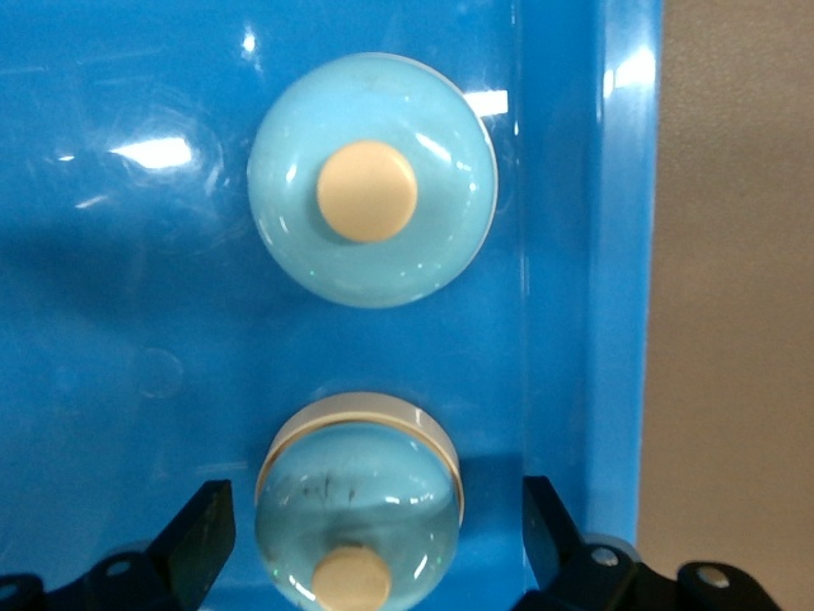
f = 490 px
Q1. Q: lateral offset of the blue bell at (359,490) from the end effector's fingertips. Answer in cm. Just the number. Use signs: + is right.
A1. -0.3

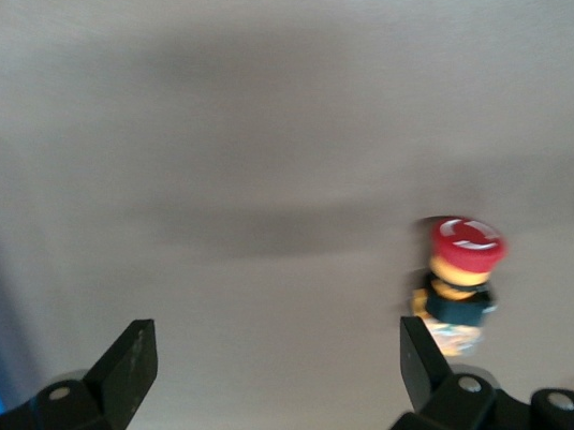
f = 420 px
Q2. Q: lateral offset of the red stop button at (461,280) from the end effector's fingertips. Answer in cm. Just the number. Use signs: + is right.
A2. +9.5

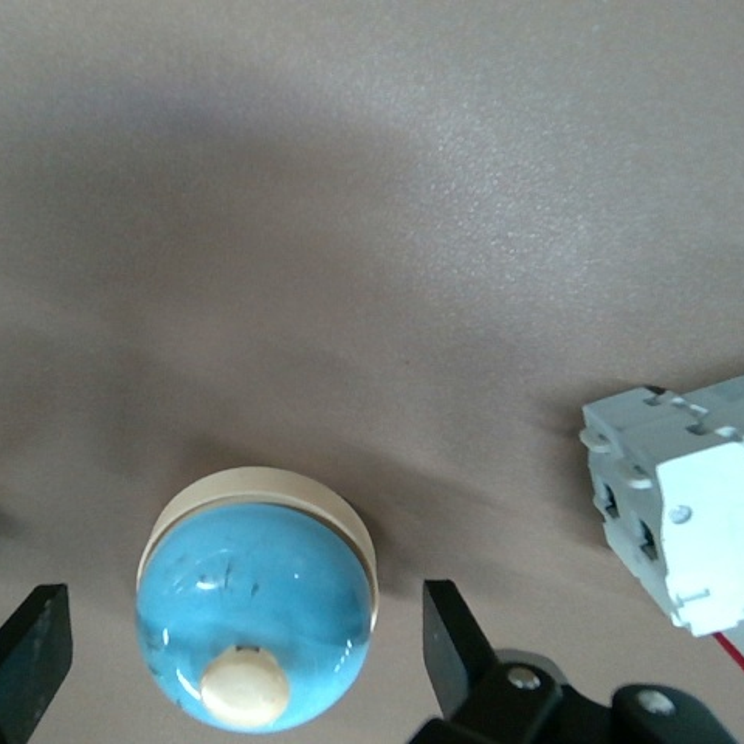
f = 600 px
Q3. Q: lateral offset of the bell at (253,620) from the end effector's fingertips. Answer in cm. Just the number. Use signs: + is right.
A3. +0.4

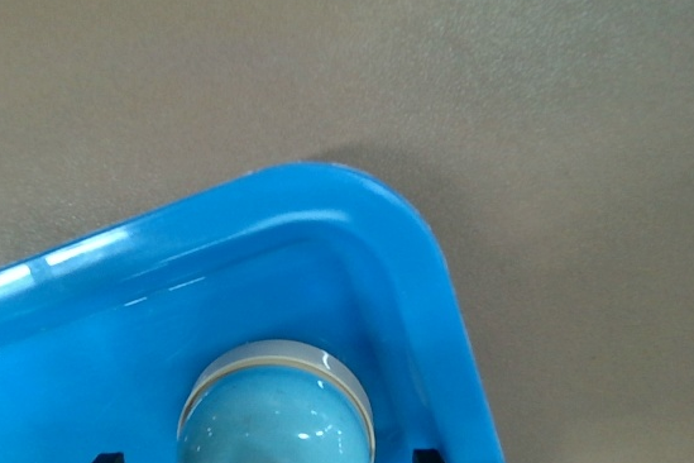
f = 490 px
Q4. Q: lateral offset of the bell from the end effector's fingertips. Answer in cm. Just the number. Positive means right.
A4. +0.3

